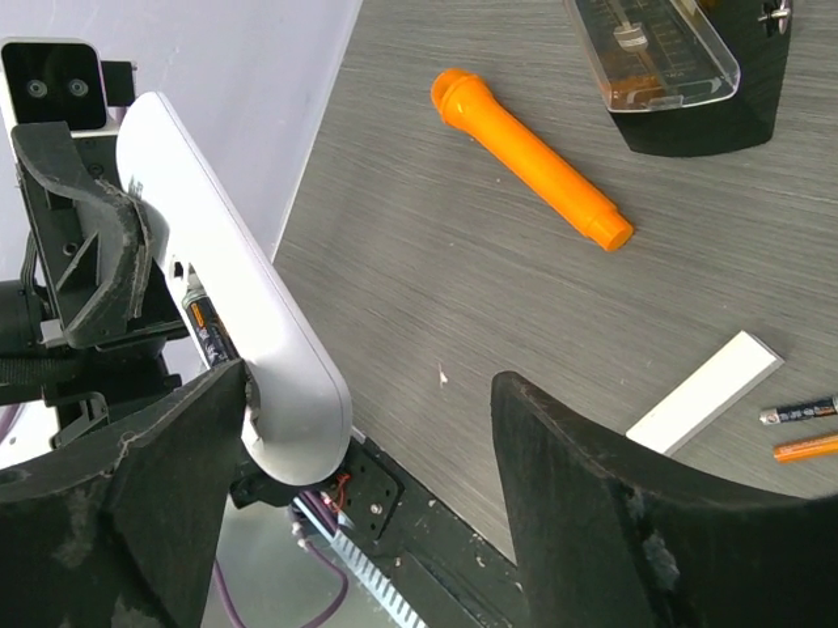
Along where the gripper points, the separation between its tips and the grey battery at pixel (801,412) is 0.086 m.
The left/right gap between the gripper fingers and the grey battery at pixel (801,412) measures 0.255 m to the right.
